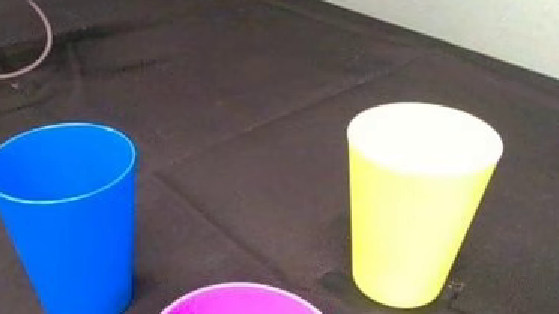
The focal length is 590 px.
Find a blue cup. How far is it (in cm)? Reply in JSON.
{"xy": [57, 181], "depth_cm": 28.4}
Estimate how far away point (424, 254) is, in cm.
25.8
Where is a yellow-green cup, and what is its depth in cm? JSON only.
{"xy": [442, 179], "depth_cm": 22.7}
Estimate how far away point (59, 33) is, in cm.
59.8
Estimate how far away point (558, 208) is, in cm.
34.5
